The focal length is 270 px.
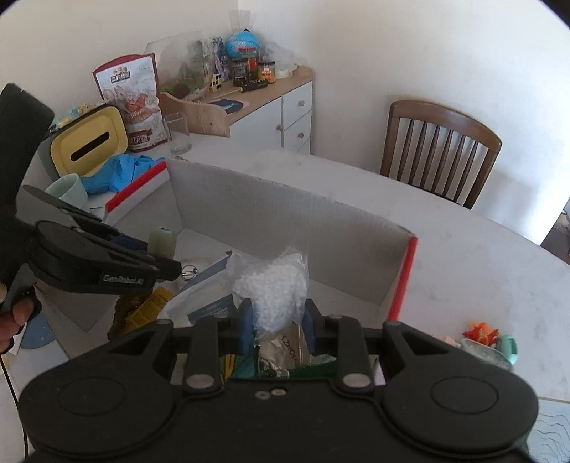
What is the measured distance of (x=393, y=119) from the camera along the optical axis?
2.654ft

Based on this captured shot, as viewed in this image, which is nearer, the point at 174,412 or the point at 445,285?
the point at 174,412

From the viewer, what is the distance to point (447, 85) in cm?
70.6

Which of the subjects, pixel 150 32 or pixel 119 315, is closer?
pixel 119 315

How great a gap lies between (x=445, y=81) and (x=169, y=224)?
3.346 feet

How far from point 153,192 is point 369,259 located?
245 millimetres

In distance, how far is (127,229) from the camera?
0.26 meters

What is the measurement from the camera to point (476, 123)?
679 millimetres

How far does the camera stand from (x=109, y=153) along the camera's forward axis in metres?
0.46

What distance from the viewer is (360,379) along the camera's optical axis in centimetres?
5.8

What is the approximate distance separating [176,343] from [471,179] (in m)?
1.13

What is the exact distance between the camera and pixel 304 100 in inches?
36.21

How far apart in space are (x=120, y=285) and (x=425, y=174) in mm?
1094

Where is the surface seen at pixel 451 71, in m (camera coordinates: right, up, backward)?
(0.624, 0.627, -0.661)

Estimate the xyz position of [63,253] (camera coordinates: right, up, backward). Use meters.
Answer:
(-0.099, -0.005, -0.091)

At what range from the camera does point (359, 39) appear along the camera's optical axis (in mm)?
743

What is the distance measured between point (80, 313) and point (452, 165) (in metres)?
1.16

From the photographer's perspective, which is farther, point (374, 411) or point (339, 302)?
point (339, 302)

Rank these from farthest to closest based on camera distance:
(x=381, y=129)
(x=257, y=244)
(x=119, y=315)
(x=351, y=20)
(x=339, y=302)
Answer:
1. (x=381, y=129)
2. (x=351, y=20)
3. (x=257, y=244)
4. (x=339, y=302)
5. (x=119, y=315)

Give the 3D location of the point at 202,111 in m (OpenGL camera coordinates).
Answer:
(-0.181, 0.308, -0.548)

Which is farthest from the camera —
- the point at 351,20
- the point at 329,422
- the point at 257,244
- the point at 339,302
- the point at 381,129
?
the point at 381,129

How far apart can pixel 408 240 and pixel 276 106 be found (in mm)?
697

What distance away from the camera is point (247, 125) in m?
0.64
